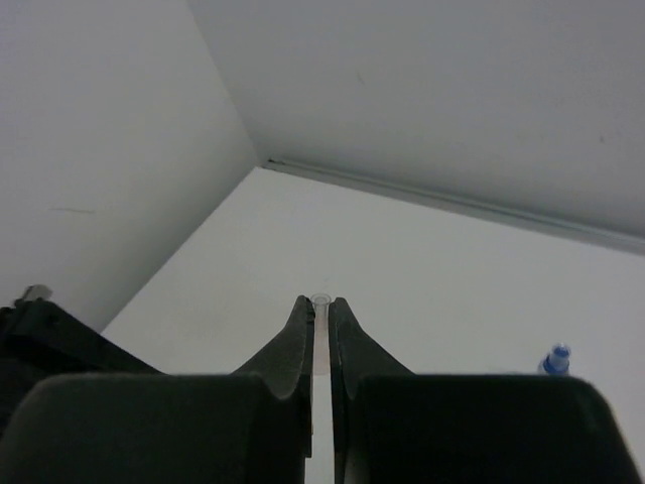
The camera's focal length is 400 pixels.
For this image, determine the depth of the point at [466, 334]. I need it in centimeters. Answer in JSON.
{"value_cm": 56.3}
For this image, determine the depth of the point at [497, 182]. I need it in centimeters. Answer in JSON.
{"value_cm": 70.2}
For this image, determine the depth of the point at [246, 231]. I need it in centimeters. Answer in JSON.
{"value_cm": 82.5}
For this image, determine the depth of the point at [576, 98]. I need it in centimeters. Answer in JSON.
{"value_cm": 53.5}
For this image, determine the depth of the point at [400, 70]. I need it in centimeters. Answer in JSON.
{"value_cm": 65.4}
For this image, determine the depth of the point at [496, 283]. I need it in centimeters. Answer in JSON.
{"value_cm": 60.3}
